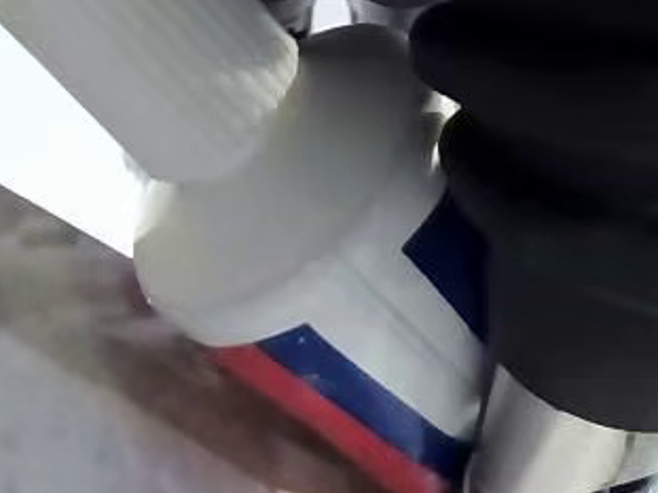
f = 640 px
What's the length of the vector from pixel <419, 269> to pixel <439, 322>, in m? 0.007 meters
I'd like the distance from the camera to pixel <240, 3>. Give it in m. 0.075 meters
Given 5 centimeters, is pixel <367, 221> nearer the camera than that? no
